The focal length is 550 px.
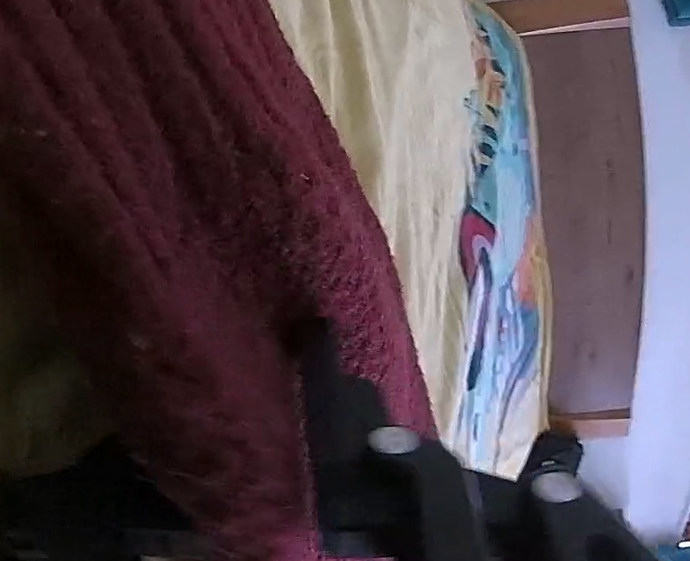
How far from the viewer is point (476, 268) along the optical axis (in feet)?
2.098

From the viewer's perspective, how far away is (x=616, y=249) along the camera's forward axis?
167.6 cm

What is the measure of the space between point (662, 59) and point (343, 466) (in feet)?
6.238

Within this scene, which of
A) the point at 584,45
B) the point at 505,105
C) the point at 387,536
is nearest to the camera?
the point at 387,536

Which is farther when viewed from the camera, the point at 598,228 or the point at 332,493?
the point at 598,228

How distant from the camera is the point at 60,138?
0.237ft

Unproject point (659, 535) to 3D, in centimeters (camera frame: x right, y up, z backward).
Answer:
(150.9, -125.1, -206.2)

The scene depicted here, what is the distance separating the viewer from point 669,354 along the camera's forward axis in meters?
1.795

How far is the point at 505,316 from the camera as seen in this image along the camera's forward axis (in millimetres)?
1244

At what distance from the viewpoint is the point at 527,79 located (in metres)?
1.442

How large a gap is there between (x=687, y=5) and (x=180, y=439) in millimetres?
1925

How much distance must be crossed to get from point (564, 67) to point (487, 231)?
111.7 centimetres

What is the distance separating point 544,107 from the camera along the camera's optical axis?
62.50 inches

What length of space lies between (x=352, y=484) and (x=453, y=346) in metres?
0.437

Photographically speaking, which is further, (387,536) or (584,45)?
(584,45)

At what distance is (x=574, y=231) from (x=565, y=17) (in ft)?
2.255

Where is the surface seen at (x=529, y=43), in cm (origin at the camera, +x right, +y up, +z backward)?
(61.0, 71.6, -154.1)

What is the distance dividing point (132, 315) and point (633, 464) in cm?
241.4

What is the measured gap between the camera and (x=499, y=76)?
1.129m

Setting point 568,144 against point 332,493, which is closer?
point 332,493

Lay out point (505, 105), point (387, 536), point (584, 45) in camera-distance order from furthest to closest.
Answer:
point (584, 45), point (505, 105), point (387, 536)

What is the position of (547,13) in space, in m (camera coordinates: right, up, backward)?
(0.684, 0.818, -1.520)

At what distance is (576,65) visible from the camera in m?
1.531
